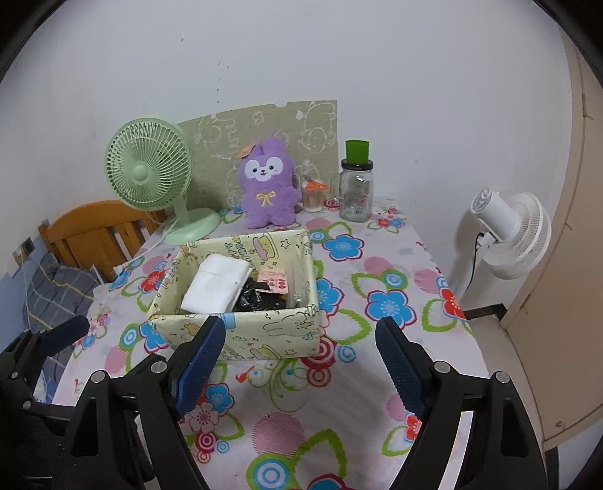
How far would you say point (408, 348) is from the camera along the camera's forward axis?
0.085m

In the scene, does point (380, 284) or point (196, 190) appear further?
point (196, 190)

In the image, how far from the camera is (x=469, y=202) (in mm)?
619

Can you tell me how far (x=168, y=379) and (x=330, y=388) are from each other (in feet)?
0.723

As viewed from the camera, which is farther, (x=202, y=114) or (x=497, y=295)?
(x=497, y=295)

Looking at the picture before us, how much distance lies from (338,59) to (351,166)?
0.296m

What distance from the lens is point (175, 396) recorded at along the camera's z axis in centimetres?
6.2

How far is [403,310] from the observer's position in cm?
31.9

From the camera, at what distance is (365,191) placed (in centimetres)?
48.4

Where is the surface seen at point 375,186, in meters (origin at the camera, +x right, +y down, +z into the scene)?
(0.217, -0.203, 0.616)

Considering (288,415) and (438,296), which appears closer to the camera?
(288,415)

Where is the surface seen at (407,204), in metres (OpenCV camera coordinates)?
(0.331, -0.164, 0.644)

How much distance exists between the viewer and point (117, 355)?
272mm

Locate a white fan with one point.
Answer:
(508, 233)

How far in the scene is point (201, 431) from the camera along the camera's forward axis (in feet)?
0.644

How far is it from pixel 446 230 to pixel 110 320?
0.977 meters

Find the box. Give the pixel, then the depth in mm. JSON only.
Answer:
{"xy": [241, 335], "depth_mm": 233}

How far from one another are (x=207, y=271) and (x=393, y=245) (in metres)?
0.355

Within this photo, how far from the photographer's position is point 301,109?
0.496 meters
